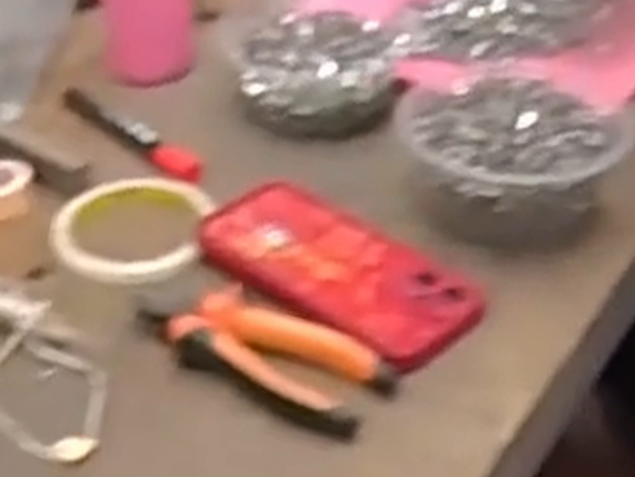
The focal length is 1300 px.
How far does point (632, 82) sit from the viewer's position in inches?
35.14

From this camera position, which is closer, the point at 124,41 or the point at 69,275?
the point at 69,275

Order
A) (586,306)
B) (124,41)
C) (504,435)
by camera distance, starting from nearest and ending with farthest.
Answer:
(504,435) < (586,306) < (124,41)

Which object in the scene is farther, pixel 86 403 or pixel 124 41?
pixel 124 41

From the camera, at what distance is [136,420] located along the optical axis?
0.654 meters

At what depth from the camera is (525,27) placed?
0.951m

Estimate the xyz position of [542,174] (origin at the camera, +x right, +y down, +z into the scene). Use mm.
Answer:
(127, -36, 736)

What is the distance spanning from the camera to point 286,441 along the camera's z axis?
25.36 inches

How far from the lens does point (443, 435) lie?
2.116ft

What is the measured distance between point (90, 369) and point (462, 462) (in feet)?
0.652

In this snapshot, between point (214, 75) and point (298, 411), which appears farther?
point (214, 75)

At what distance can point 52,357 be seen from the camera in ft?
2.260

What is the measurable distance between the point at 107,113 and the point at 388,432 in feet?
1.142

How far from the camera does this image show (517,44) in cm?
93.2

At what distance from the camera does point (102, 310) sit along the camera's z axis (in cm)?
71.2

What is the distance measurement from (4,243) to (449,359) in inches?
10.91

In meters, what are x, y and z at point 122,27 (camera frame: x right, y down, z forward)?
(-0.134, -0.145, 0.892)

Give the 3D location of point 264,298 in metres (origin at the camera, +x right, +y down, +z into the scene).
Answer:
(-0.029, 0.032, 0.698)

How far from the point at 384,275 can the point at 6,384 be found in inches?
8.35

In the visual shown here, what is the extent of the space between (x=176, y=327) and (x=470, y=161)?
196 millimetres

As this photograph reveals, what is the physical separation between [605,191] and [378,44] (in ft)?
0.626

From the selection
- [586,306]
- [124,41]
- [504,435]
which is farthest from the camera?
[124,41]

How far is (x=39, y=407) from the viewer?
662 millimetres
